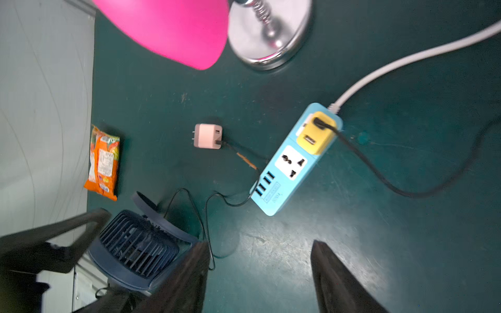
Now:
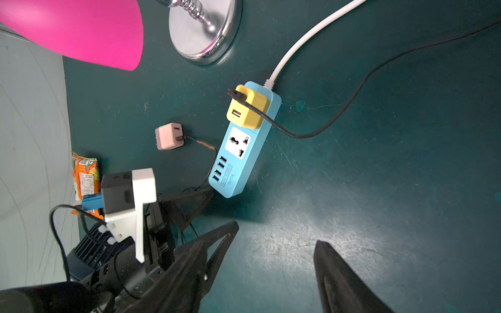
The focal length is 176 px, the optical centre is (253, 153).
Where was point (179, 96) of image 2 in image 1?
[224, 96]
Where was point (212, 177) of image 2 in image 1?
[254, 190]
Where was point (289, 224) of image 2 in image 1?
hidden
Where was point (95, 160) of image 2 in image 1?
[117, 139]
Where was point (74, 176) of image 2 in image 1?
[93, 150]
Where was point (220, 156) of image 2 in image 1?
[267, 171]
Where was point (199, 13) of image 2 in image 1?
[265, 17]
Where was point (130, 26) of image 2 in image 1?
[217, 27]
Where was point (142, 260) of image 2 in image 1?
hidden
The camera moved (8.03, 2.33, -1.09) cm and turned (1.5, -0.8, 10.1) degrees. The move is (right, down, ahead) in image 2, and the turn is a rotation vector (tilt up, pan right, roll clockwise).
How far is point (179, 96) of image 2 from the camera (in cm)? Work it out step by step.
In image 1: (224, 96)
Lens distortion: small
With the camera's turn undone = (224, 96) rotated by (-1.5, 0.8, -10.1) degrees = (218, 107)
Shift in x = 218 − 179 = 39 px
Pixels from centre = 218 − 253 = -35 px
Depth = (focal length × move right − pixels from centre × move ahead) / shift = (176 × 8.03 − (-35) × (-1.09)) / 39 = (1413.28 − 38.15) / 39 = 1375.13 / 39 = 35.3 cm
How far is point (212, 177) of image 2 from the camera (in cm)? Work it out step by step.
In image 1: (254, 190)
Lens distortion: small
With the camera's turn undone = (254, 190) rotated by (-1.5, 0.8, -10.1) degrees = (263, 194)
Shift in x = 263 − 212 = 51 px
Pixels from centre = 263 − 253 = 10 px
Depth = (focal length × move right − pixels from centre × move ahead) / shift = (176 × 8.03 − 10 × (-1.09)) / 51 = (1413.28 − (-10.9)) / 51 = 1424.18 / 51 = 27.9 cm
